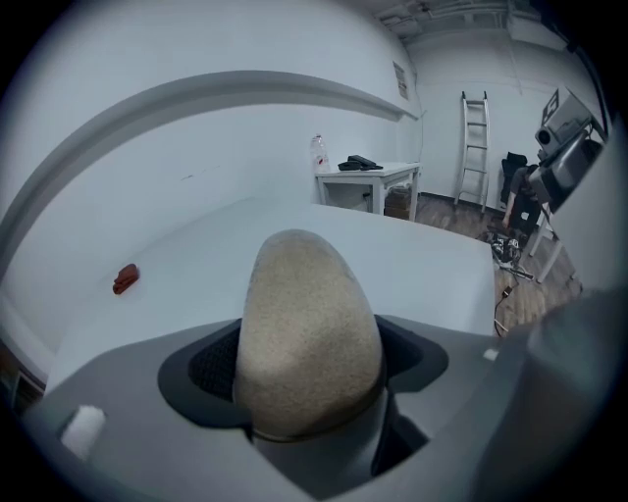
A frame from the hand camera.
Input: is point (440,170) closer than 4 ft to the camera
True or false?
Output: False
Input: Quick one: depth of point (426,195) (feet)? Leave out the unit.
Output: 7.3
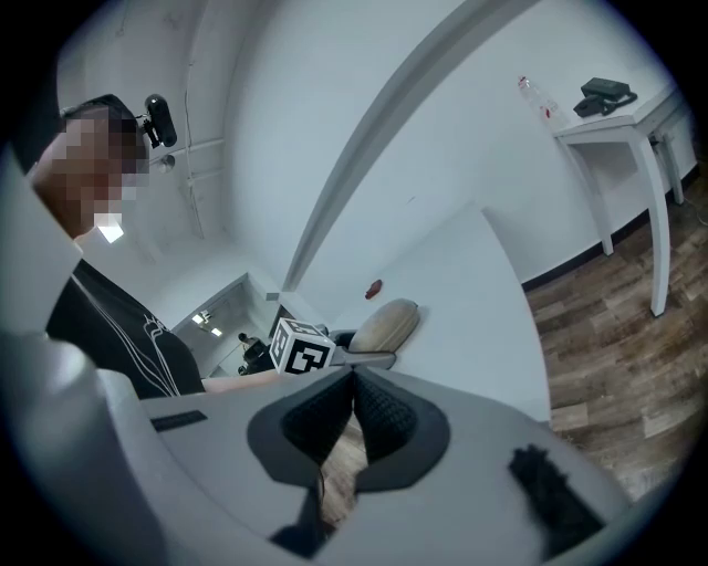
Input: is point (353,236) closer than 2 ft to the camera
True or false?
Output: False
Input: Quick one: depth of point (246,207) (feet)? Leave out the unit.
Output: 5.2
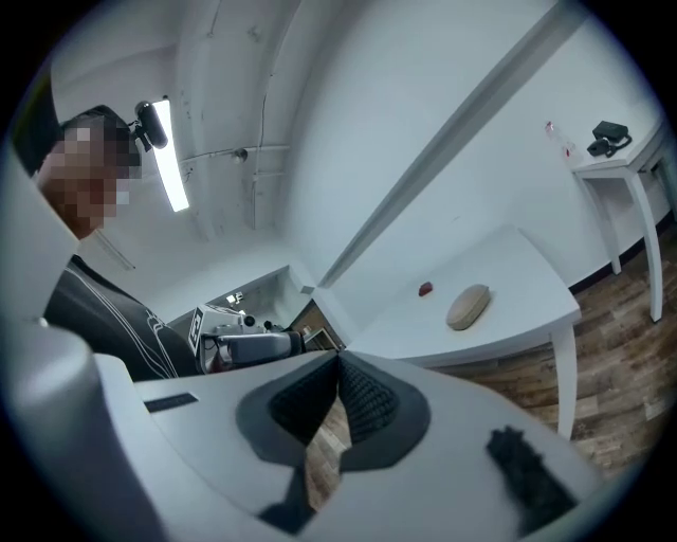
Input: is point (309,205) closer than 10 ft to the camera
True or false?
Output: True
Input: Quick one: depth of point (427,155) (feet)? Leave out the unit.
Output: 2.9
